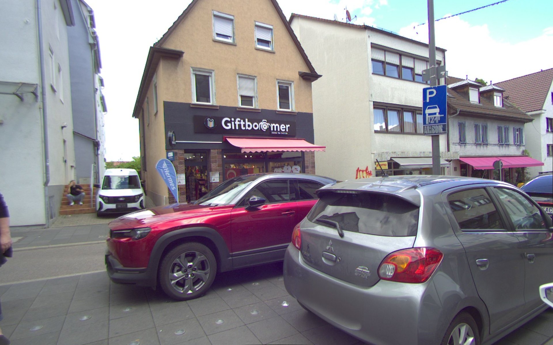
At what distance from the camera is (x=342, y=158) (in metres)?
19.2

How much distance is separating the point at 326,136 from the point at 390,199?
1869 centimetres

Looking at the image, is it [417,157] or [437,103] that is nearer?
[437,103]

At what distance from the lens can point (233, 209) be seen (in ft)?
12.5

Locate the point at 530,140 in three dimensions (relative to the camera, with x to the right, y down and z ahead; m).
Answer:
(25.89, -3.36, 29.20)

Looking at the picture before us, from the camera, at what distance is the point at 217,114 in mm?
11994

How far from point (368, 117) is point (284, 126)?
622 cm

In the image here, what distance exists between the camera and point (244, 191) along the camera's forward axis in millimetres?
3993

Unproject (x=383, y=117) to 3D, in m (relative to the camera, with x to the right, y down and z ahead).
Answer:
(6.70, -3.54, 18.12)

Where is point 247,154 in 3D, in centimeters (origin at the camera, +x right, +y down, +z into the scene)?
(-176, -110, 1603)

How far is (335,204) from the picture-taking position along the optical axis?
2.62 meters

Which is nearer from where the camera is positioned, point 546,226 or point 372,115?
point 546,226

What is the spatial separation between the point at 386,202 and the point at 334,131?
18034 millimetres

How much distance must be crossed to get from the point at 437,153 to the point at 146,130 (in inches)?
716

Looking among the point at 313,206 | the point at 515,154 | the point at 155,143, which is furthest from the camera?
the point at 515,154

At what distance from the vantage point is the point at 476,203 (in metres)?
2.46

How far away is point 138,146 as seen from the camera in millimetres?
21411

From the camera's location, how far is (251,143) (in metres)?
11.7

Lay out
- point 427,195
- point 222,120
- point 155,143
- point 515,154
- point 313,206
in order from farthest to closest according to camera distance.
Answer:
point 515,154
point 155,143
point 222,120
point 313,206
point 427,195

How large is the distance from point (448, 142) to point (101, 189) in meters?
22.4

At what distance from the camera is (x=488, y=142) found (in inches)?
956

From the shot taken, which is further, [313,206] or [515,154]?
[515,154]

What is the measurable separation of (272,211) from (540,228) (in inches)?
120
